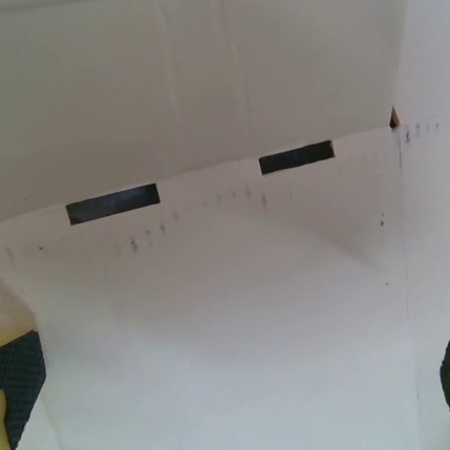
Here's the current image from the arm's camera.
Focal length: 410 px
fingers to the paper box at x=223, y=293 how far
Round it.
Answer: 2 cm
